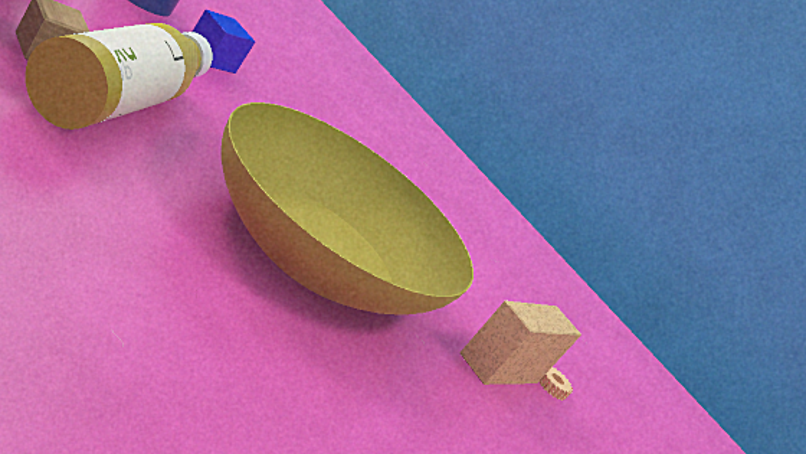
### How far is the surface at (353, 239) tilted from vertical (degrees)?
90

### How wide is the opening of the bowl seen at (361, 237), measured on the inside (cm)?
16.9

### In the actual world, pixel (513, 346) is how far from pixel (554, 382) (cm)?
7.3

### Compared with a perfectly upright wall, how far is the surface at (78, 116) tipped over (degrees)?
0

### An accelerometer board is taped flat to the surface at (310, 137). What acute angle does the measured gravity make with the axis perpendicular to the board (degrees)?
66

